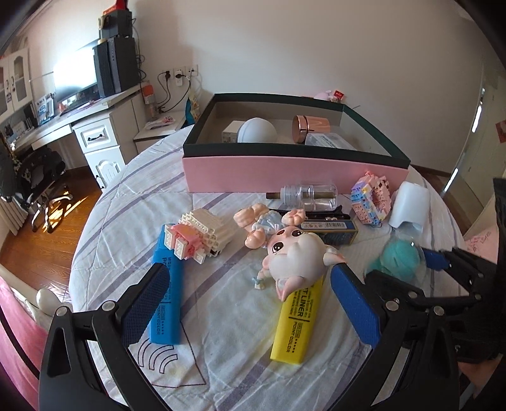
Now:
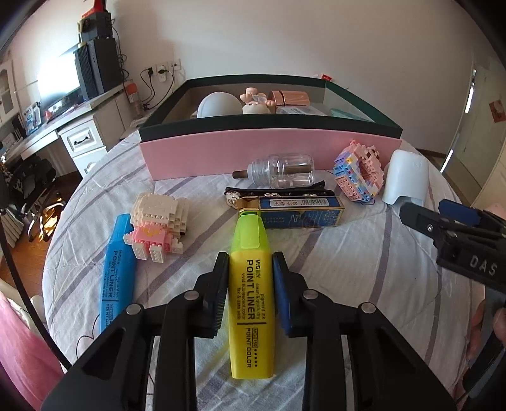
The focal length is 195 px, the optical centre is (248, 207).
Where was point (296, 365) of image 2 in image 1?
[321, 353]
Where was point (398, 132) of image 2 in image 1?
[406, 163]
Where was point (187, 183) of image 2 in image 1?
[224, 199]
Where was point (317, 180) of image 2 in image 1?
[337, 205]
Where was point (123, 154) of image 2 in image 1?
[155, 162]
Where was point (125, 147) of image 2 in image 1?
[155, 155]
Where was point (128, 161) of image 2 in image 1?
[161, 170]
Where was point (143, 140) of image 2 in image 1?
[185, 155]
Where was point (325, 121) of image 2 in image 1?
[347, 154]
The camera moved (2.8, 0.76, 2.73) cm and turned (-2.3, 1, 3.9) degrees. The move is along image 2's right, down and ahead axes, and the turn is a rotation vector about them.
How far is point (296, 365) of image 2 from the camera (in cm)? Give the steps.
Same point in image 1: (321, 353)
Lens distortion: too large to triangulate
Depth by eye ≈ 7.6 cm
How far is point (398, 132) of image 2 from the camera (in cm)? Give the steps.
Same point in image 1: (406, 163)
Lens distortion: too large to triangulate
Depth by eye ≈ 15.9 cm
